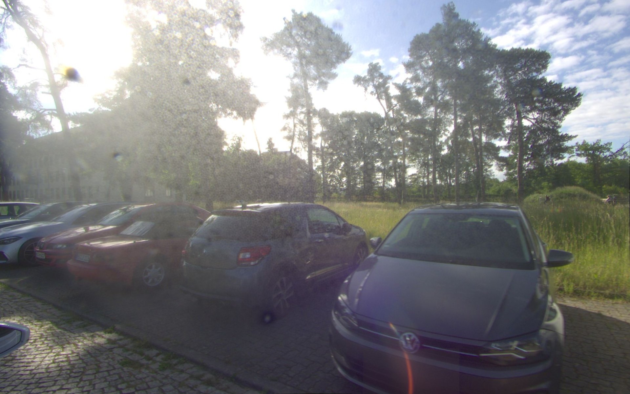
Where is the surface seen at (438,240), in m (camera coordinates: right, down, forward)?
(1.57, 0.46, 4.11)

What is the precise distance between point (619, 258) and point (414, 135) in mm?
52666

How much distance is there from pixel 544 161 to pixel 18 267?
47598 millimetres

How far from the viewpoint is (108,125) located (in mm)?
14815

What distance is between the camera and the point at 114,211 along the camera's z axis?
8.37 metres

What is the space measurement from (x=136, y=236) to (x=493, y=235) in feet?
18.4

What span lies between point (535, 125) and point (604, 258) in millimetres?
40269

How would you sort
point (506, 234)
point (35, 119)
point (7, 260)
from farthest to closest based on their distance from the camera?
point (35, 119) > point (7, 260) > point (506, 234)

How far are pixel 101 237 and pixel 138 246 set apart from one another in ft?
3.39

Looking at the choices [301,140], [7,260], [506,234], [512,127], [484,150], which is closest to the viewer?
[506,234]

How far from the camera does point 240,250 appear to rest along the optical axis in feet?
13.0

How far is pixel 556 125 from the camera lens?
38385 mm

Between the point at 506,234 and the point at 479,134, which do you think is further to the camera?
the point at 479,134

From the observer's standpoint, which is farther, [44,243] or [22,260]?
[22,260]

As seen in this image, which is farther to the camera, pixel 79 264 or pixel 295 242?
pixel 79 264

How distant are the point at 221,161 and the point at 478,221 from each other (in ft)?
52.3

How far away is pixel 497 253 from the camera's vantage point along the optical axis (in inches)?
118

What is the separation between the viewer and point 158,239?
18.6 ft

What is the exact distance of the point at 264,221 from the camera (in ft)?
14.2

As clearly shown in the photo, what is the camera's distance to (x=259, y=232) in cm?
414

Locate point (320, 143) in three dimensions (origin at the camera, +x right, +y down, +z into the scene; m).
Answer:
(0.90, -9.78, 55.21)

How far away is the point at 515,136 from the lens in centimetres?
3707

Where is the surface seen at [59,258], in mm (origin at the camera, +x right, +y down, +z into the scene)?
(-5161, 1075, 6498)
